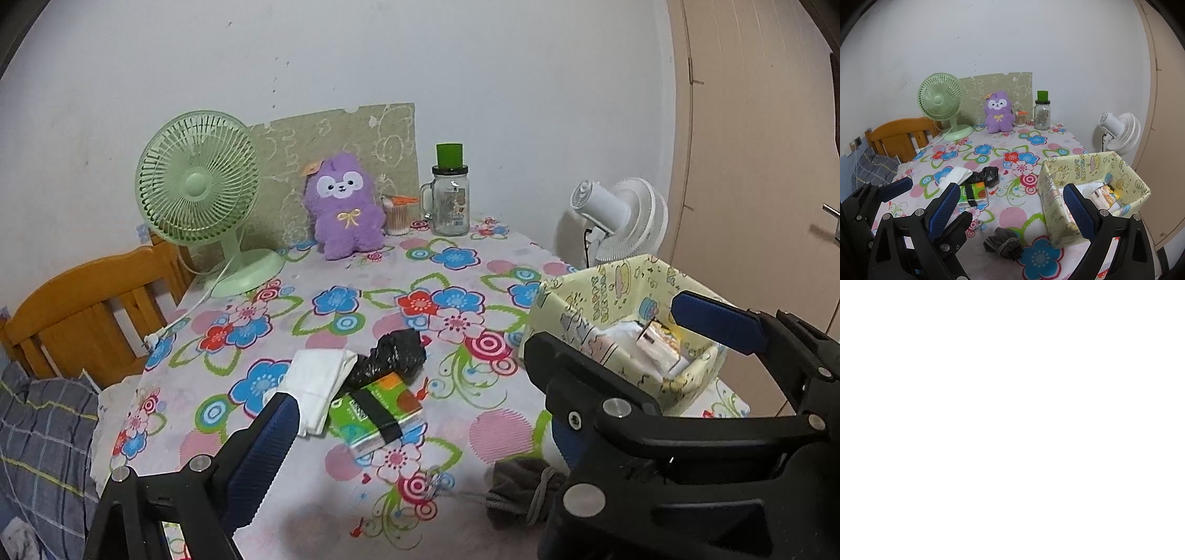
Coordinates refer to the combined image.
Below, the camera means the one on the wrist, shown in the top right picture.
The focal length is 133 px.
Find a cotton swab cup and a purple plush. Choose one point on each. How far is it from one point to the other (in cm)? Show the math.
Cotton swab cup: at (1020, 118), depth ≈ 65.9 cm
Purple plush: at (1000, 112), depth ≈ 60.6 cm
Gap in the image plane ≈ 10.3 cm
Depth gap = 65.9 - 60.6 = 5.3 cm
Total distance = √(gap in the image plane² + depth gap²) = √(10.3² + 5.3²) = 11.6 cm
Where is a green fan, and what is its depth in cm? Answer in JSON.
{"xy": [941, 101], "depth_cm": 46.3}
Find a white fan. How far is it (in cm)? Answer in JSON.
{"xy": [1118, 131], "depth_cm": 57.7}
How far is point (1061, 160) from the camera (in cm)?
25.4
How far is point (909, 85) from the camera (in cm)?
59.4
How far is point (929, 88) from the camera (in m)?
0.43
